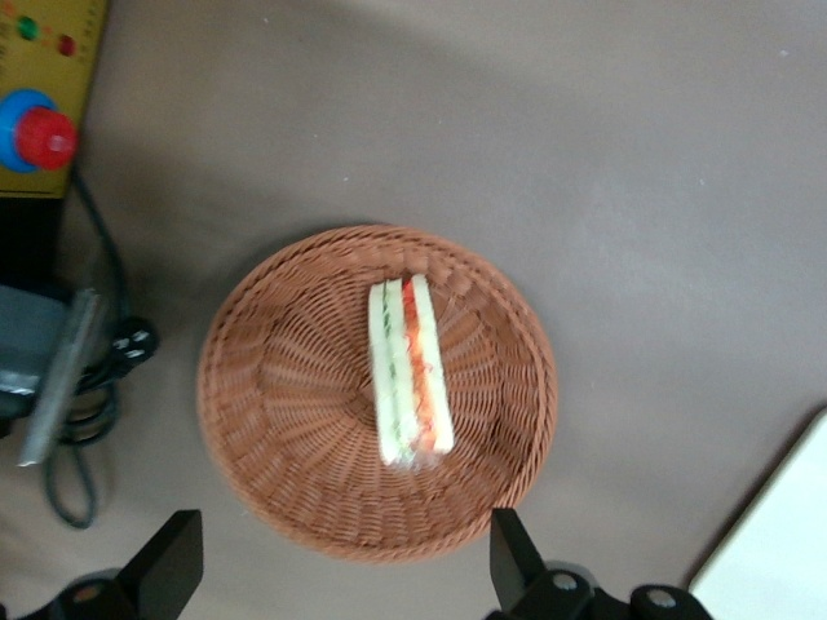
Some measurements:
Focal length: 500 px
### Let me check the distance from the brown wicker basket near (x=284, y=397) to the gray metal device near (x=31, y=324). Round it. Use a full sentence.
The direct distance between the brown wicker basket near (x=284, y=397) and the gray metal device near (x=31, y=324) works out to 20 centimetres.

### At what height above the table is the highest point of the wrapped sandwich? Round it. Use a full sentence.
The top of the wrapped sandwich is 14 centimetres above the table.

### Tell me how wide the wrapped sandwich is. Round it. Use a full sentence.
To grasp the wrapped sandwich, the gripper must open about 5 centimetres.

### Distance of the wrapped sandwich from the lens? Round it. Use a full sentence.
Seen from the camera, the wrapped sandwich lies at a depth of 33 centimetres.

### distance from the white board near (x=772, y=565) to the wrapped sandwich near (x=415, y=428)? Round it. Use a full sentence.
The straight-line distance between the white board near (x=772, y=565) and the wrapped sandwich near (x=415, y=428) is 42 centimetres.

